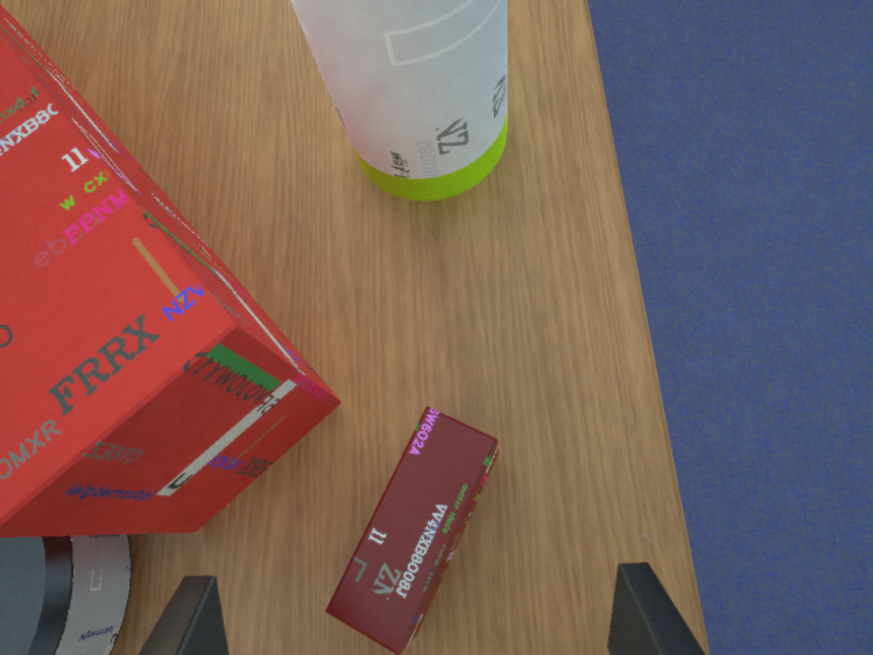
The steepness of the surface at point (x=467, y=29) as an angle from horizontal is 90°.
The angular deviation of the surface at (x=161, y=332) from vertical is 90°.
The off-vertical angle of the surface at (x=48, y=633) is 45°.
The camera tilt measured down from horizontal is 70°.
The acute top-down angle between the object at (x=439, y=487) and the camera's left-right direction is 64°.
